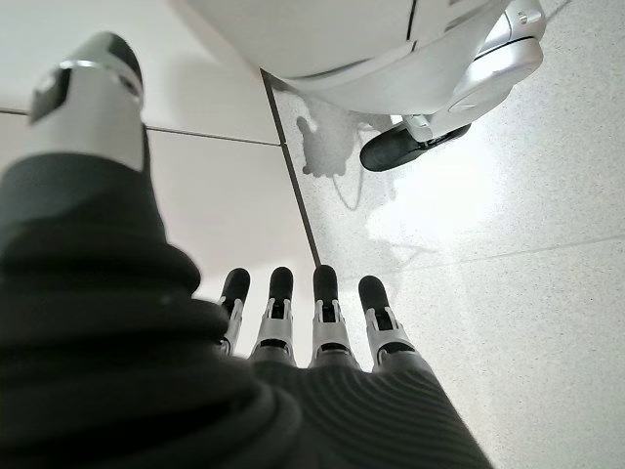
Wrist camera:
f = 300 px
(1) Could you tell me how far apart the spot at (604, 284) and the spot at (495, 273) really are? A rough figure will do. Say it as you would aloud.
Solution: One hundred sixty-two millimetres
(2) What's the depth to the spot at (586, 428)? A rough figure will do. Say it as you would aloud.
Solution: Five hundred ninety-four millimetres
(3) Estimate how far from the lens the spot at (604, 284) is. A rough figure will do. Say it as you would aloud.
Solution: Five hundred forty-two millimetres
(4) Estimate the camera's range to the spot at (495, 273). A rough figure will do. Say it as you would aloud.
Solution: Five hundred eighty-one millimetres
(5) So how far away from us is the spot at (151, 116) in this picture? A rough figure will do. Say it as you would aloud.
Solution: Two hundred seventy-three millimetres
(6) I'd like to know the distance between the spot at (151, 116) and the spot at (568, 166). A rough figure will do. Say it as you would aloud.
Solution: Six hundred twenty-six millimetres
(7) The spot at (586, 428) from the spot at (604, 100), distance? A rough figure will do. Say it as you would aloud.
Solution: Five hundred ninety-two millimetres
